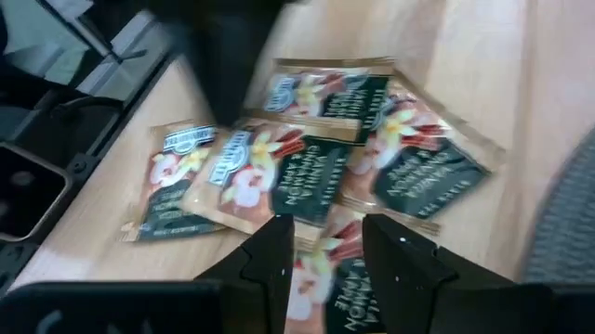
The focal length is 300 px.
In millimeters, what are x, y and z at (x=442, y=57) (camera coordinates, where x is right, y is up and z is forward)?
(79, 61, 164)

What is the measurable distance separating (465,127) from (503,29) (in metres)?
0.07

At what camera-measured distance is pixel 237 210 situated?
0.15 metres

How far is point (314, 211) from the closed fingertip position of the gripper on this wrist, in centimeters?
2.3

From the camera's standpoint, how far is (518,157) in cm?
12.6

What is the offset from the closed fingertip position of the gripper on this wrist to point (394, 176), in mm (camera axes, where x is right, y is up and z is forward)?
(32, 15, 24)

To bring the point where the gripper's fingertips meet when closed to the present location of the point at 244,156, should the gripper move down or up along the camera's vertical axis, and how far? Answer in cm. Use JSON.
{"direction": "up", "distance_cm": 2.5}

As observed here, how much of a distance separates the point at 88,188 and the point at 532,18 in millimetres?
275

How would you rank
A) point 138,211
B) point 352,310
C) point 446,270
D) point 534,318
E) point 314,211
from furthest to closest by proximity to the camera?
point 138,211 > point 314,211 > point 352,310 > point 446,270 > point 534,318

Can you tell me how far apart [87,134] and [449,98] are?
22.5 cm

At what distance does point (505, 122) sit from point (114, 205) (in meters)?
0.21

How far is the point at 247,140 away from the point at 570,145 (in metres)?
0.15

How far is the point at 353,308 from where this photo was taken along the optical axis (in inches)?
4.29

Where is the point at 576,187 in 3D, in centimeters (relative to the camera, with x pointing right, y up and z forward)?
(10.6, -0.7, 11.4)

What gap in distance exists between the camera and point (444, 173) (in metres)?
0.13

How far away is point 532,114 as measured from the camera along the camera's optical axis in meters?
0.13

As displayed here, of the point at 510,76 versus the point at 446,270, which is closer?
the point at 446,270

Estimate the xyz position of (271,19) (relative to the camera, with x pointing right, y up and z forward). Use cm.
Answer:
(-1.3, 7.2, 14.4)

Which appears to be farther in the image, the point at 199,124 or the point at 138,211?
the point at 199,124

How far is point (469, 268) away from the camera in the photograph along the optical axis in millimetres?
64

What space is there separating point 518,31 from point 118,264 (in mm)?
243

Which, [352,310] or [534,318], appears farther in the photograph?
[352,310]

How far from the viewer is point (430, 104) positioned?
149mm

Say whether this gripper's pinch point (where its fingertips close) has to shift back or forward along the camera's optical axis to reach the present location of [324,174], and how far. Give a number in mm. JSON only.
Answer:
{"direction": "forward", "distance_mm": 29}

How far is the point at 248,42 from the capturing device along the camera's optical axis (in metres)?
0.14

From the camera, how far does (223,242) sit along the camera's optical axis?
14.2cm

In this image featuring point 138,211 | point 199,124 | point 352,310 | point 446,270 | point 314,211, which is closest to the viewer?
point 446,270
